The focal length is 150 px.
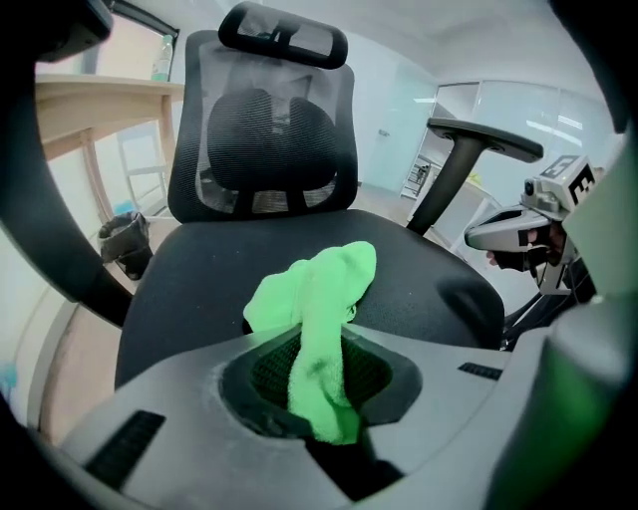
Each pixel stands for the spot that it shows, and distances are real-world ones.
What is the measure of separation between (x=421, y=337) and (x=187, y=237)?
321 millimetres

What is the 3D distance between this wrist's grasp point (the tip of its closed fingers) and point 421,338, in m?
0.092

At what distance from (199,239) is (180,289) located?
9.4 centimetres

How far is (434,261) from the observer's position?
21.7 cm

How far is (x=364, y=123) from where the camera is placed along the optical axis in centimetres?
187.2

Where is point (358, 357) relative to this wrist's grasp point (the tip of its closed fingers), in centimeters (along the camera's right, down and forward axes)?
(1.4, 0.5, -3.6)

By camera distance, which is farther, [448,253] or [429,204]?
[429,204]

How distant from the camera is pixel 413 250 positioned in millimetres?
239

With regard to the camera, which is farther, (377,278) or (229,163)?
(229,163)

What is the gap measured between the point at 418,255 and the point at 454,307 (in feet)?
0.341

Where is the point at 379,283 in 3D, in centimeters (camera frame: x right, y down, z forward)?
(7.0, 3.5, 16.9)

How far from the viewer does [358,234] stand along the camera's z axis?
27.2cm

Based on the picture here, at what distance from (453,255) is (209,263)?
39.7cm

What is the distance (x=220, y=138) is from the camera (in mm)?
224

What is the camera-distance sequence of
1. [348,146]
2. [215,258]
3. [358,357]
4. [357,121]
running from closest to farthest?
[358,357], [215,258], [348,146], [357,121]

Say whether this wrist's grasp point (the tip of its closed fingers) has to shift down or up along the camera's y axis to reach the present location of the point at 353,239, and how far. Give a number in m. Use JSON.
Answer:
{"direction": "up", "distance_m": 0.077}

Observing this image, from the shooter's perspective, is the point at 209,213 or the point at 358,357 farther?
the point at 209,213

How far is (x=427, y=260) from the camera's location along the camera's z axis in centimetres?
21.7

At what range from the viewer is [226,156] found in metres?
0.246

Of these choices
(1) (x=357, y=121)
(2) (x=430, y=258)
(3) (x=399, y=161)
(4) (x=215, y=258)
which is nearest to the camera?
(4) (x=215, y=258)

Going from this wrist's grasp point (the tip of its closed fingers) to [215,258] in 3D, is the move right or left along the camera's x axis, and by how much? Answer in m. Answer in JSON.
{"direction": "left", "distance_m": 0.134}

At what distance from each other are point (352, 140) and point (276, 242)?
1.182 ft

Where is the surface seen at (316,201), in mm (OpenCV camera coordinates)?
(-10, -153, 431)

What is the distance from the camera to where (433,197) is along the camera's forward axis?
27.2 cm

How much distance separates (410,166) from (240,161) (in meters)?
3.170

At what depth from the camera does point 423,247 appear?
25.1 centimetres

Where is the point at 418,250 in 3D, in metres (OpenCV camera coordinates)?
(0.175, -0.005, 0.241)
